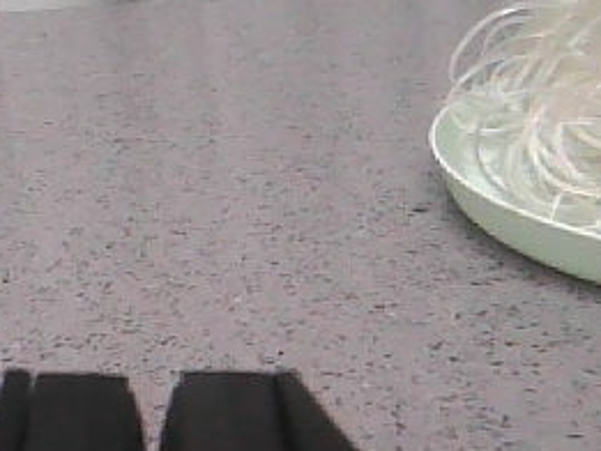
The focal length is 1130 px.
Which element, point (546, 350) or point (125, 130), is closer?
point (546, 350)

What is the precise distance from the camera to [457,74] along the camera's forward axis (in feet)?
1.736

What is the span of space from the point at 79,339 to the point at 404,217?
12.5 cm

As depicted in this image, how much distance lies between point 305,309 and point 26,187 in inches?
5.63

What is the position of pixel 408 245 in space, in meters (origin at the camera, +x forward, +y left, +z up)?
(0.366, -0.034, -0.006)

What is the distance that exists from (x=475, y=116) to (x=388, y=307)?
0.422ft

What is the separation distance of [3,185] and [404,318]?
177 mm

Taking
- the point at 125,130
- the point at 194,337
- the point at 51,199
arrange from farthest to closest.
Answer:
1. the point at 125,130
2. the point at 51,199
3. the point at 194,337

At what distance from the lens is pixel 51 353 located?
0.306 m

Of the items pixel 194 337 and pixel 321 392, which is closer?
pixel 321 392

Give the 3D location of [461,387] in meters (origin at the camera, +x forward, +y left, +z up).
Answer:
(0.290, -0.039, -0.040)

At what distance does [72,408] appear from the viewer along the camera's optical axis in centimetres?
10.4

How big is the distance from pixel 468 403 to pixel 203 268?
103mm

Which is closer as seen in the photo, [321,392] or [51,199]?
[321,392]

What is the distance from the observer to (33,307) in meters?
0.331

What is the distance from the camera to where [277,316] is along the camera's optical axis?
324mm

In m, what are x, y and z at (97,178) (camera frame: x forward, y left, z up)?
(0.423, 0.077, 0.018)

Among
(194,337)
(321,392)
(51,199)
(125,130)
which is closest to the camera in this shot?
(321,392)

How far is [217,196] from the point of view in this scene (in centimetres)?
40.4

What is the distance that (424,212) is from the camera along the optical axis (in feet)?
1.275

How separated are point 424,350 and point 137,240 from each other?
0.366 feet

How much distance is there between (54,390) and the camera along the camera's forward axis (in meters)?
0.108

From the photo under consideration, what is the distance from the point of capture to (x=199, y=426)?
0.343 ft
